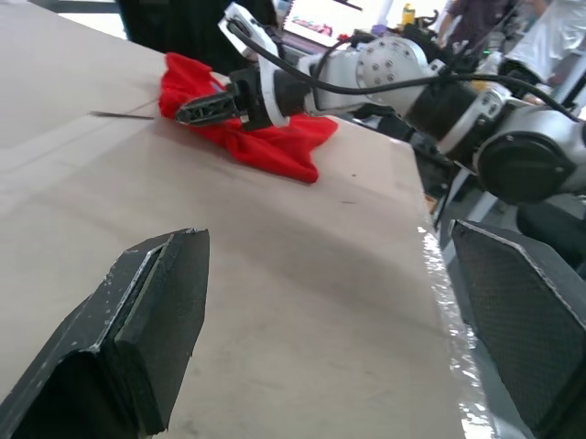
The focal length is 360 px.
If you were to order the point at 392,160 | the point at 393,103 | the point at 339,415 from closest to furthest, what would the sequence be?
the point at 339,415, the point at 393,103, the point at 392,160

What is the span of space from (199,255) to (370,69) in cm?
27.1

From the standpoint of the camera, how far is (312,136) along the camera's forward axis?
49.3 cm

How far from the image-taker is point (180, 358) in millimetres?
76

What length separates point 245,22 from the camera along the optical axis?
329mm

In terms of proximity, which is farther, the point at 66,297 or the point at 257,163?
the point at 257,163

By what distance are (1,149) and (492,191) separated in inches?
16.40

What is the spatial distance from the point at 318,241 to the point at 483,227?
0.784 feet

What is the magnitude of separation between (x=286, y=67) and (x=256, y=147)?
0.105 meters

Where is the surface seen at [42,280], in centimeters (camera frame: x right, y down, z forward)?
(-14.9, 3.7, 21.1)

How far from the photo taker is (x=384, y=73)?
30.4cm

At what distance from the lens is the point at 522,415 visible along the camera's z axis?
0.227 feet

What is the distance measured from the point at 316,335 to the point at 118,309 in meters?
0.190

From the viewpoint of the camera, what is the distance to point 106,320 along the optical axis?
59mm

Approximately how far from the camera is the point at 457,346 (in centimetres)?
26.2

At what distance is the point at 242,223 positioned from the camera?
315 mm

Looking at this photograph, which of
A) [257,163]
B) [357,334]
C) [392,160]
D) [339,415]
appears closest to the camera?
[339,415]

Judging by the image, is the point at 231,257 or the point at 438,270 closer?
the point at 231,257

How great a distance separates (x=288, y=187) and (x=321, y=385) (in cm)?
22.7

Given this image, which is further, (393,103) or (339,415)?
(393,103)

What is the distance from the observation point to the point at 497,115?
286 millimetres

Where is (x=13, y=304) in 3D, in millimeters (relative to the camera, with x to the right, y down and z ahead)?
(-154, 48, 195)

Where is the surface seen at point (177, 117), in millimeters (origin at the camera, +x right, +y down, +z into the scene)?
(-120, -102, 368)
